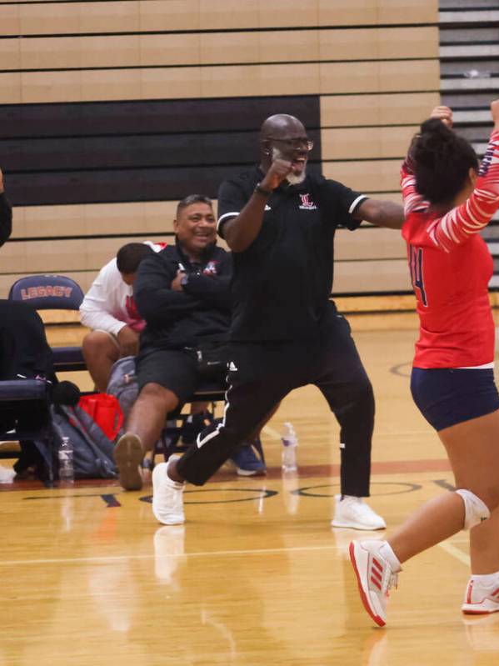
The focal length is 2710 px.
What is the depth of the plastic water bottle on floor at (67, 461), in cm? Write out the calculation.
Edge pixels: (64, 436), (66, 485)
Physical size ≈ 26.3 cm
Apparent size = √((66 - 64)² + (485 - 436)²) = 49 px
Distance = focal length × physical size / apparent size = 2710 × 26.3 / 49 = 1454.6 cm
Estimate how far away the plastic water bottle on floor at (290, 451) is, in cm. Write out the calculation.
Edge pixels: (289, 422), (289, 473)
Physical size ≈ 28.0 cm
Apparent size = 473 - 422 = 51 px
Distance = focal length × physical size / apparent size = 2710 × 28.0 / 51 = 1487.8 cm
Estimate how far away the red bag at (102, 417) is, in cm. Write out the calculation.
Edge pixels: (81, 395), (118, 436)
Physical size ≈ 29.6 cm
Apparent size = √((118 - 81)² + (436 - 395)²) = 55 px
Distance = focal length × physical size / apparent size = 2710 × 29.6 / 55 = 1458.5 cm
